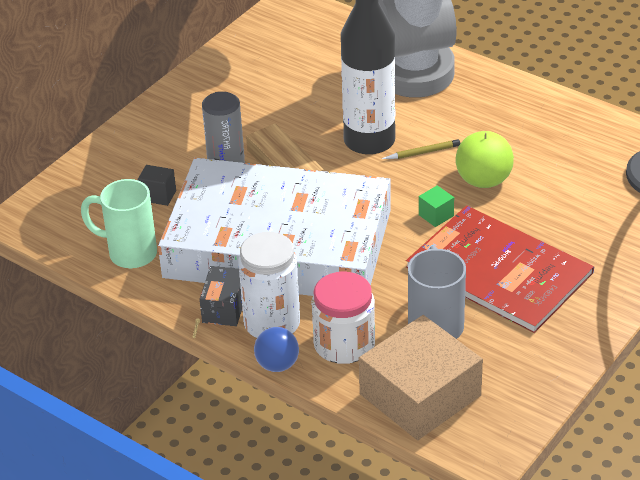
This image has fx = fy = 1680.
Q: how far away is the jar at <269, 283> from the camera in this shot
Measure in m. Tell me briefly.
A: The jar at <269, 283> sits about 2.09 metres away.
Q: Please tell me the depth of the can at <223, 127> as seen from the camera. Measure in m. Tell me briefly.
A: I'd estimate 2.33 metres.
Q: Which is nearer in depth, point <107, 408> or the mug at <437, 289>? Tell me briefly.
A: The mug at <437, 289> is closest.
